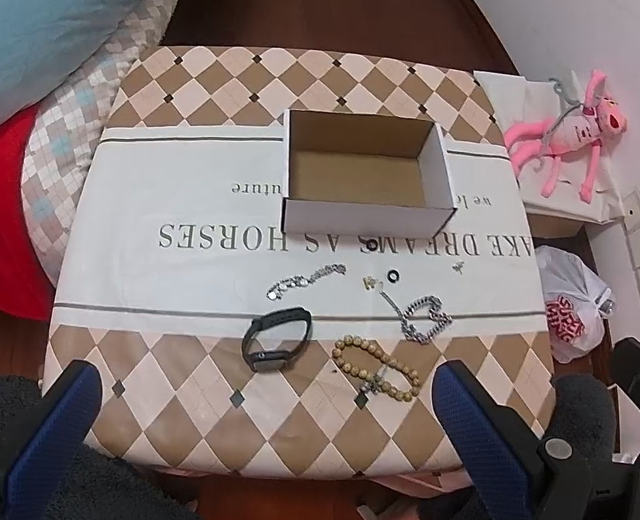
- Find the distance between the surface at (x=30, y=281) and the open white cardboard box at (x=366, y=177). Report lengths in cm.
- Estimated: 48.8cm.
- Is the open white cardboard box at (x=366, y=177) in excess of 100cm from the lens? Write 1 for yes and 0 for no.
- 0
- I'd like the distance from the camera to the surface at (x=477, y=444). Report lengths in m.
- Close to 0.088m.
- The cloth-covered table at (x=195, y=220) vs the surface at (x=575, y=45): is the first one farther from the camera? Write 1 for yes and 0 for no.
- 0
